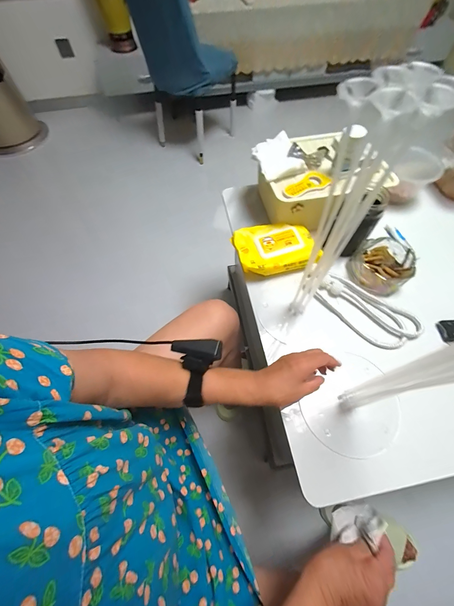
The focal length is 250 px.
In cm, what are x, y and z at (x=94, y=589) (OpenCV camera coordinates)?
(-9.5, 20.5, 17.9)

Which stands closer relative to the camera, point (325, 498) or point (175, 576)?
point (175, 576)

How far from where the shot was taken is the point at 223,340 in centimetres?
53.3

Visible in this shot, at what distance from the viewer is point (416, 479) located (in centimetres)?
36.6

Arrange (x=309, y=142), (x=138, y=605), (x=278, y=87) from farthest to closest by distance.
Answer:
(x=278, y=87) > (x=309, y=142) > (x=138, y=605)

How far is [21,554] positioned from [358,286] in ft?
1.81

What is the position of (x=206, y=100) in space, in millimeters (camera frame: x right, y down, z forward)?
(-133, -1306, 1616)

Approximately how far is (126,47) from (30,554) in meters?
2.15

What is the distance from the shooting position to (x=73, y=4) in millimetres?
1377

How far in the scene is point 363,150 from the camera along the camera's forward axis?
43.8 centimetres

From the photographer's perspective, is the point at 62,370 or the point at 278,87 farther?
the point at 278,87

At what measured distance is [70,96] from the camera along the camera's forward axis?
1770 mm

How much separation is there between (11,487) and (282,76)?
2221 millimetres

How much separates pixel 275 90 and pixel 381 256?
5.957 ft

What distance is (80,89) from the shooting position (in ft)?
5.72

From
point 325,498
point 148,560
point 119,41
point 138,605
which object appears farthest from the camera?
point 119,41

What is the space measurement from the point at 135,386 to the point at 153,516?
14.0 centimetres

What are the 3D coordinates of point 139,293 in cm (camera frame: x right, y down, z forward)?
(-91.8, -9.9, 262.2)

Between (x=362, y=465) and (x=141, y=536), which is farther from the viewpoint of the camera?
(x=362, y=465)

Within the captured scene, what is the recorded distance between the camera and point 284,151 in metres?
0.55

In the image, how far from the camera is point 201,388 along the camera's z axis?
340 millimetres

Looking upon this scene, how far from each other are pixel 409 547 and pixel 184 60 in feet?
6.41

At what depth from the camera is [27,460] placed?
0.17 m
